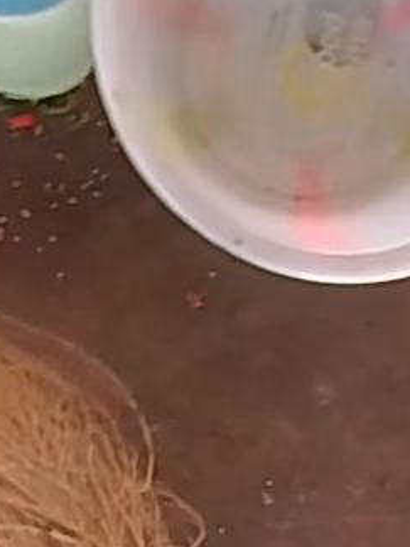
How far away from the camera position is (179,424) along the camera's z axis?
1.00 metres

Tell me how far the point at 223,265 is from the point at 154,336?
9.8cm

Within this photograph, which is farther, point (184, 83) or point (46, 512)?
point (184, 83)

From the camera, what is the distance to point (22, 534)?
2.096ft

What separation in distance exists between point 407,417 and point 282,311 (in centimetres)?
17.1

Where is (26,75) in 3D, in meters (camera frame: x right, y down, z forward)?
(-0.172, -0.190, 0.993)

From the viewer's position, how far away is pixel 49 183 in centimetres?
99.7

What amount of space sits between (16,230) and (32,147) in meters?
0.08

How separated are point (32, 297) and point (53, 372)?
0.17m

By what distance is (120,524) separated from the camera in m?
0.67

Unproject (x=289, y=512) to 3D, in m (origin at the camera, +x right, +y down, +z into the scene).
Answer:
(0.084, 0.238, 0.988)

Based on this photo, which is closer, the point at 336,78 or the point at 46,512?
the point at 46,512

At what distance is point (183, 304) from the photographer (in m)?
1.00

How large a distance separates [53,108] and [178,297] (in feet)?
0.72

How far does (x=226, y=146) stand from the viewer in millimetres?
1029

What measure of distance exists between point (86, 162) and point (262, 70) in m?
0.20

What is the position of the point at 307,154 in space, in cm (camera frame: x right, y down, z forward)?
(10.5, -12.1, 103.9)

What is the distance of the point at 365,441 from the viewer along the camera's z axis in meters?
1.00

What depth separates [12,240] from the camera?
99.2 cm

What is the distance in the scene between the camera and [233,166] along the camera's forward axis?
102.8 cm
